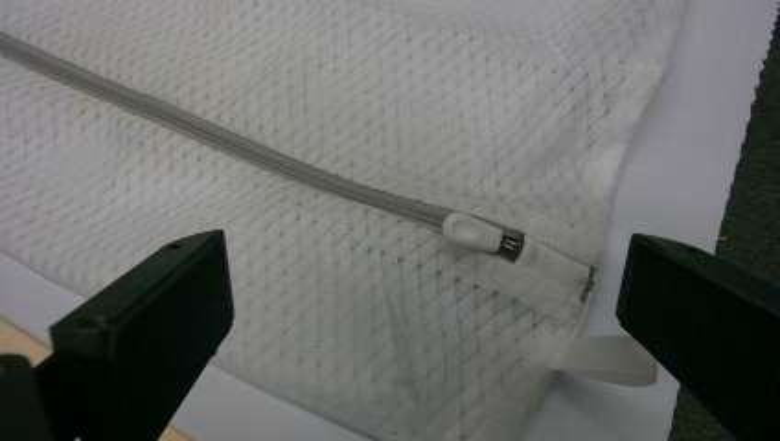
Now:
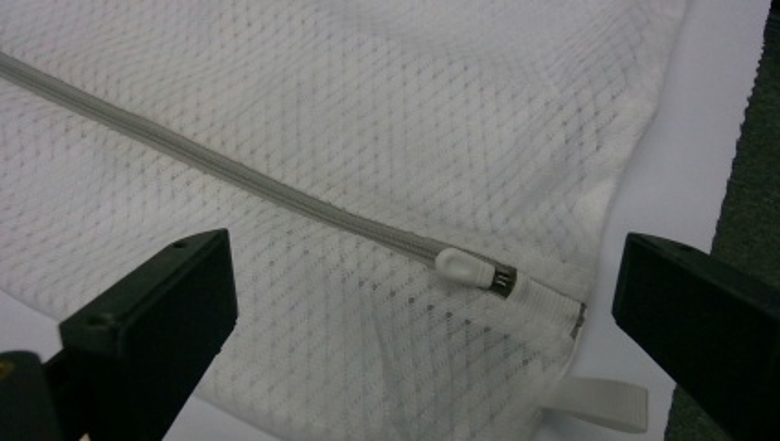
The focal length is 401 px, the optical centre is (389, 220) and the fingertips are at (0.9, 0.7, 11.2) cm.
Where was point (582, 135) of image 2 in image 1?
[589, 100]
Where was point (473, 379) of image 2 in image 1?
[482, 342]
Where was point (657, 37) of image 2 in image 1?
[667, 1]
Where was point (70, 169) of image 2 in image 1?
[87, 150]
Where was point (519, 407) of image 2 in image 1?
[529, 368]
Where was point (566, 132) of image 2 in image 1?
[573, 98]
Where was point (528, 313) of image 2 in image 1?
[537, 276]
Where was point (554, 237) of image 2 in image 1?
[563, 203]
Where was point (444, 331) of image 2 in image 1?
[452, 296]
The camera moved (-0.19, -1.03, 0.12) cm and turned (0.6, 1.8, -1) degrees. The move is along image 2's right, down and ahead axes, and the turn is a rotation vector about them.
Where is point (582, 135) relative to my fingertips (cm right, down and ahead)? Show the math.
Match in image 1: (589, 100)
Lens distortion: small
Without the rotation = (589, 100) rotated by (-0.6, -1.8, 1) degrees = (575, 110)
Parallax in y = 110 - 135 = -25 px
Pixels from centre = 110 - 220 = -110 px
Depth = (focal length · move down - pixels from centre · move ahead) / parallax = (401 · (-1.03) - (-110) · 0.12) / (-25) = (-413.03 - (-13.2)) / (-25) = -399.83 / (-25) = 16.0 cm
Right of the camera = (x - centre x) · depth / focal length = (582 - 389) · 16.0 / 401 = 7.7 cm
Down from the camera = (y - centre y) · depth / focal length = (135 - 220) · 16.0 / 401 = -3.4 cm
Offset = (right, down, depth) - fingertips = (7.7, -3.4, 16.0) - (0.9, 0.7, 11.2) = (6.8, -4.1, 4.8) cm
Between the fingers? no
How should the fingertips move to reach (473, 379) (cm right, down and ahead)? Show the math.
Match in image 1: (482, 342)
Lens distortion: small
Without the rotation = (482, 342) rotated by (-0.6, -1.8, 1) degrees = (467, 347)
Parallax in y = 347 - 379 = -32 px
Pixels from centre = 347 - 220 = 127 px
Depth = (focal length · move down - pixels from centre · move ahead) / parallax = (401 · (-1.03) - 127 · 0.12) / (-32) = (-413.03 - 15.24) / (-32) = -428.27 / (-32) = 13.4 cm
Right of the camera = (x - centre x) · depth / focal length = (473 - 389) · 13.4 / 401 = 2.8 cm
Down from the camera = (y - centre y) · depth / focal length = (379 - 220) · 13.4 / 401 = 5.3 cm
Offset = (right, down, depth) - fingertips = (2.8, 5.3, 13.4) - (0.9, 0.7, 11.2) = (1.9, 4.6, 2.2) cm
Between the fingers? no
